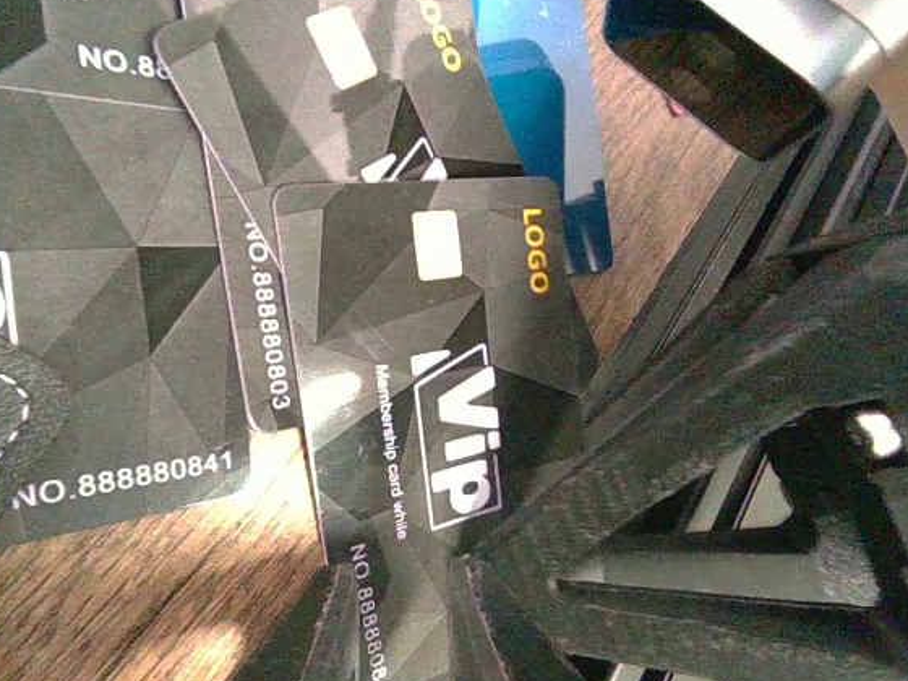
<question>Side of the black VIP card at pixel [42, 211] with respect to the end effector: left or right?</question>
<answer>left</answer>
